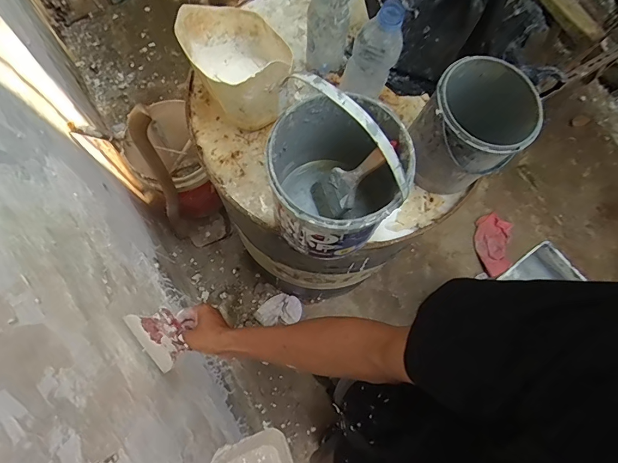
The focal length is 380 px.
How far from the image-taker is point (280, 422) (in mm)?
1389

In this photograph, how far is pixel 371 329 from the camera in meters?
0.436

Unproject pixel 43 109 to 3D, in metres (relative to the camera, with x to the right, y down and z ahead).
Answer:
(-0.672, -0.309, 0.959)

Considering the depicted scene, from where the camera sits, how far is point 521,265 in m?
1.088

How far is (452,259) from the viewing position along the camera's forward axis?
160.9 centimetres

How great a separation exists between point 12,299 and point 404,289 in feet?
4.393

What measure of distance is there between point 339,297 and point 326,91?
4.034 feet

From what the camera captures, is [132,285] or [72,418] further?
[132,285]

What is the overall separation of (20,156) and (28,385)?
1.580ft

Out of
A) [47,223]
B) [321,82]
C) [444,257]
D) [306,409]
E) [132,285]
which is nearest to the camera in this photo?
[321,82]

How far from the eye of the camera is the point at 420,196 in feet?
2.198

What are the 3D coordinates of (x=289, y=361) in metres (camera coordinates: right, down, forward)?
(-0.026, 0.174, 0.509)

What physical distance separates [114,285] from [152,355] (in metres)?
0.171

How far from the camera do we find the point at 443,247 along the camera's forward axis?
160.9 centimetres

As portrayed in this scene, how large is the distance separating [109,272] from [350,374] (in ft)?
1.854

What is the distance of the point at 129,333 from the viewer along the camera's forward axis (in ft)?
2.270

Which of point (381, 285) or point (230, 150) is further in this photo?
point (381, 285)

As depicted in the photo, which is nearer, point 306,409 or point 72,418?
point 72,418

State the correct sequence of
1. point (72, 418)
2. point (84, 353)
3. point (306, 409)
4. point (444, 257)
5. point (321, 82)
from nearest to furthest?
point (321, 82), point (72, 418), point (84, 353), point (306, 409), point (444, 257)

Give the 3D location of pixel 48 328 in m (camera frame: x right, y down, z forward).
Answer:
(-0.332, 0.123, 0.484)

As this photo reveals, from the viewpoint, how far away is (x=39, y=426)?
380 millimetres

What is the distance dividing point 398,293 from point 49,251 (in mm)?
1243

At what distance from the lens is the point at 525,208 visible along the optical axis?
5.614ft
